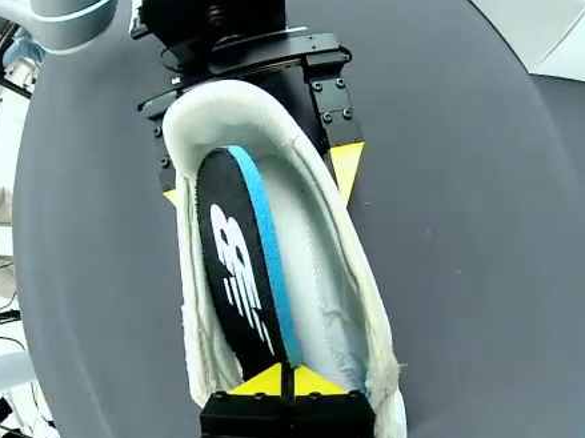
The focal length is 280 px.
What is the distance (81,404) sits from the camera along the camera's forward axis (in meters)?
0.19

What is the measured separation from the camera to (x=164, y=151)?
0.15 m

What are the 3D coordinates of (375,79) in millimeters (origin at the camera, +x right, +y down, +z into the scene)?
(68, -121, 209)

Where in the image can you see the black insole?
[240, 274]

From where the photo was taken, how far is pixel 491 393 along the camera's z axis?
15.1cm

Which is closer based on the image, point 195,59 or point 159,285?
point 195,59

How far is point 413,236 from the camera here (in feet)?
0.60

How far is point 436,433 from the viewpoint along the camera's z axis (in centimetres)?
15.1

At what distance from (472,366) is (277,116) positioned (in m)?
0.21

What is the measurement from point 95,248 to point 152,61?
0.21 m

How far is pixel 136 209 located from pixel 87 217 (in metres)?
0.07

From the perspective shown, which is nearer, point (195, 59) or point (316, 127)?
point (195, 59)

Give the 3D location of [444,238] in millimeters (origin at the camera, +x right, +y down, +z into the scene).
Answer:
(109, 11, 180)

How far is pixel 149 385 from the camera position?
0.606 feet

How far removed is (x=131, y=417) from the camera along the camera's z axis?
0.592 feet

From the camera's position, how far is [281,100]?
8.46 inches

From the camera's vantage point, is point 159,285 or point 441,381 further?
point 159,285

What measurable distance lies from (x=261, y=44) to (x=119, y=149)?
0.581 feet
